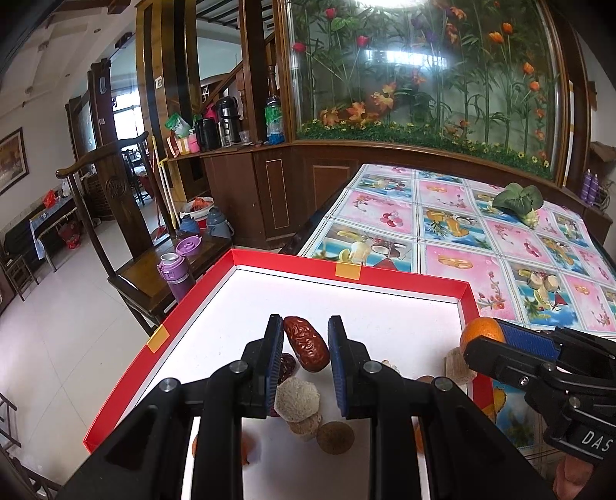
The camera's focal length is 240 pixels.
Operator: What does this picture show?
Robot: A black gripper holds a wrinkled reddish-brown item above a white, red-rimmed box in a room with a patterned tablecloth and a wooden chair.
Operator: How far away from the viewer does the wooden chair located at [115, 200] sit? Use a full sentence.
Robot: In this image, the depth of the wooden chair located at [115, 200] is roughly 0.704m.
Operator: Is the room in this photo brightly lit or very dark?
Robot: Brightly lit
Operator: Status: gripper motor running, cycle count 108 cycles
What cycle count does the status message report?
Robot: 108 cycles
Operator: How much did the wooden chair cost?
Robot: Can't tell from the photo
